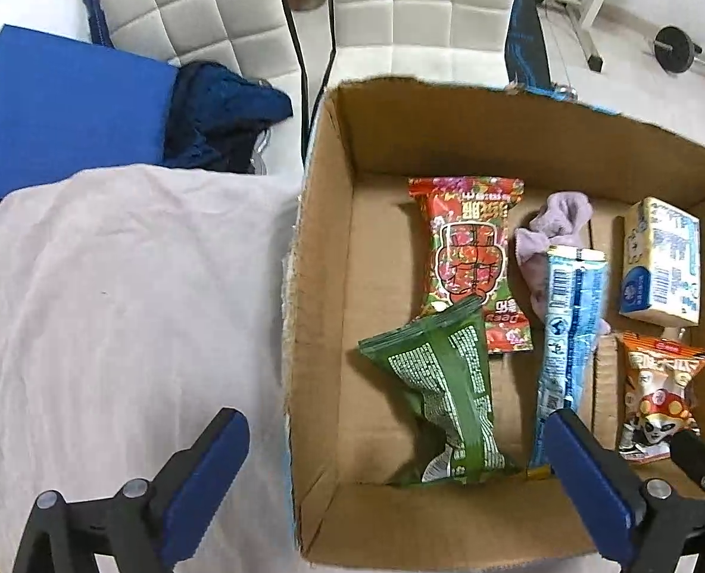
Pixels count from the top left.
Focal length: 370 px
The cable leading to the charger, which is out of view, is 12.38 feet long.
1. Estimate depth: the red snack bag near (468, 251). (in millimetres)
236 millimeters
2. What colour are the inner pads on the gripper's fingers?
The inner pads are dark blue.
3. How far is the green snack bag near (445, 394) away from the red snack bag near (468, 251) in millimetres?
97 millimeters
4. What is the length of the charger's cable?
12.38 feet
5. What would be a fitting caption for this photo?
A gripper hovers by an open box holding snacks and other small items.
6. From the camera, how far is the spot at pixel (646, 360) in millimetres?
208 millimeters
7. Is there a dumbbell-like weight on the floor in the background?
Yes, a dark weight is on the floor at the top right.
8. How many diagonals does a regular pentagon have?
A regular pentagon has five diagonals.
